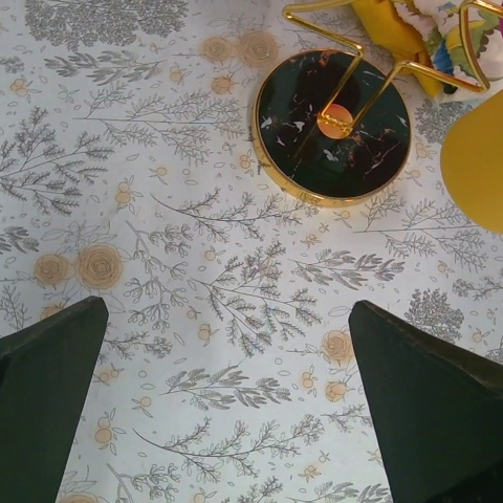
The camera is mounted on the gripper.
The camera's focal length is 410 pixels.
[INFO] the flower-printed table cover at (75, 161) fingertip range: 27.6 cm.
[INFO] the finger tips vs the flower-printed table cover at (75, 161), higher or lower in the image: Lower.
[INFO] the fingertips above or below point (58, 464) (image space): Above.
